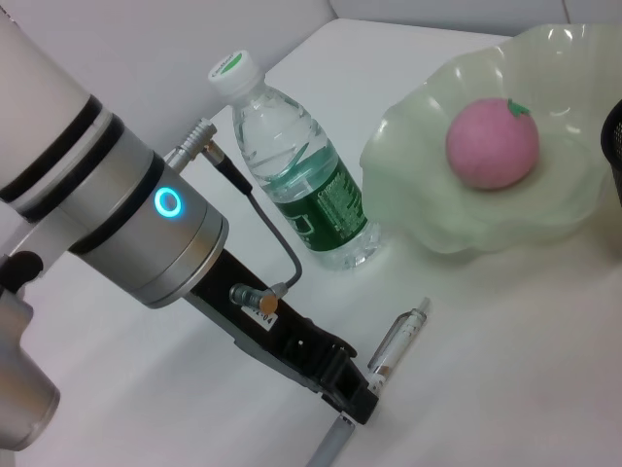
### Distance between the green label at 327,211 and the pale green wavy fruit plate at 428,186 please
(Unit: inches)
3.7

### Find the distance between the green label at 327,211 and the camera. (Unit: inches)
16.4

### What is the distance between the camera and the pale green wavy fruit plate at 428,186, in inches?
18.1

